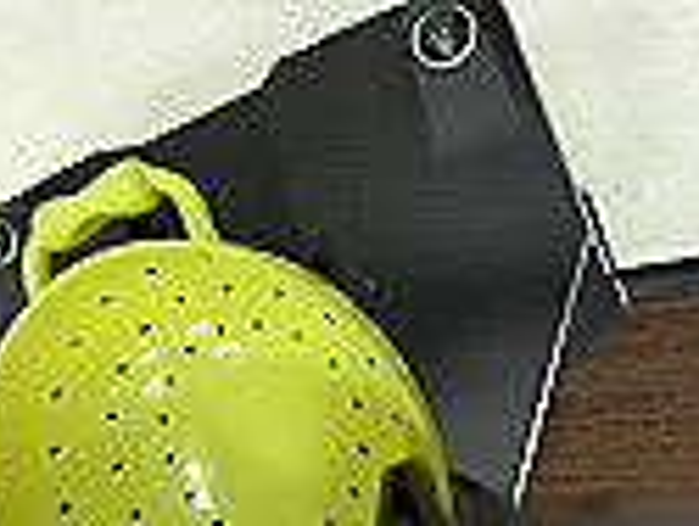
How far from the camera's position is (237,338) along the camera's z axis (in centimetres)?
15.0

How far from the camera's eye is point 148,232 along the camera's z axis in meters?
0.541

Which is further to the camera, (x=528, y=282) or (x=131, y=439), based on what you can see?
(x=528, y=282)

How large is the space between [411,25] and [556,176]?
0.178 m

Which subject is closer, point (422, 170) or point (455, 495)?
point (455, 495)

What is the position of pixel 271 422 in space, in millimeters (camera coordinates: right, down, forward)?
(-23, 47, 149)

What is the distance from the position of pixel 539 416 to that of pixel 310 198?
25.6cm

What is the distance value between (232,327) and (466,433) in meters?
0.284

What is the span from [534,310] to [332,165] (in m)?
0.209

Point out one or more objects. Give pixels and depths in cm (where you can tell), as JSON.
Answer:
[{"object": "loop handle", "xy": [114, 204]}, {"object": "yellow-green colander", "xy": [198, 405], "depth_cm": 15.1}]

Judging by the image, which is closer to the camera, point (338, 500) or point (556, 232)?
point (338, 500)

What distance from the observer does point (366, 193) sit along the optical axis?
43.7 cm

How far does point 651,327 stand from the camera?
0.626 metres

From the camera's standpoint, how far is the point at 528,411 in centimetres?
36.7

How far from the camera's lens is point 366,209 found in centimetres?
43.5

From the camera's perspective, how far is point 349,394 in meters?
0.144

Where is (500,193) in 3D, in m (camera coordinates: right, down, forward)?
(0.118, -0.055, 0.398)

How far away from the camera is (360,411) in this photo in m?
0.143
